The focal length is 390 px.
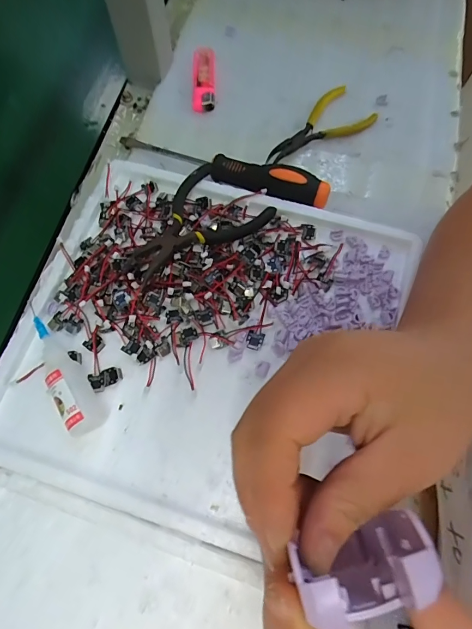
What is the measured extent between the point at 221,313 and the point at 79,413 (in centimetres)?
11.9

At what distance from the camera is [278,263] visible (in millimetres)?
302

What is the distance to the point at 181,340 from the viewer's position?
0.926 ft

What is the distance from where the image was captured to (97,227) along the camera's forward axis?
318 mm

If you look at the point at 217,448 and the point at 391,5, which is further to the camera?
the point at 391,5

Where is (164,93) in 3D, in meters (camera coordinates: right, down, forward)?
(-0.072, -0.223, 0.389)

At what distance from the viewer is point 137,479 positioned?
0.833ft

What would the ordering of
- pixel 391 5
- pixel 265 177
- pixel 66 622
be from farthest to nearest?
1. pixel 391 5
2. pixel 265 177
3. pixel 66 622

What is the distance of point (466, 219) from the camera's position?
0.271 metres

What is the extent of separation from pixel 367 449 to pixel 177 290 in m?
0.186

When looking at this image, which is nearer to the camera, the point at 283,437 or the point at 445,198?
the point at 283,437

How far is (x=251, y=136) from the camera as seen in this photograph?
1.243 feet

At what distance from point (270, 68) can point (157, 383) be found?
1.546 ft

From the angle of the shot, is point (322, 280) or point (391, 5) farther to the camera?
point (391, 5)

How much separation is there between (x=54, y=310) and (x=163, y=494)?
156 millimetres

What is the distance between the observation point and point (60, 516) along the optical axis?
242 millimetres

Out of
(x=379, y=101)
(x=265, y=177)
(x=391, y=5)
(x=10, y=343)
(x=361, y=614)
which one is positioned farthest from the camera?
(x=391, y=5)

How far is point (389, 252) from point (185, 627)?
29.0cm

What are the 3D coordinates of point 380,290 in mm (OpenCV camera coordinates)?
(111, -18, 298)

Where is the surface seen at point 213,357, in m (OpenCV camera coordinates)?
(-0.016, 0.031, 0.279)

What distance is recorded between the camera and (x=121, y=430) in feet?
0.868

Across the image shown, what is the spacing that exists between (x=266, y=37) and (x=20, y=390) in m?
0.510

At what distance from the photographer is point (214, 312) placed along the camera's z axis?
289mm
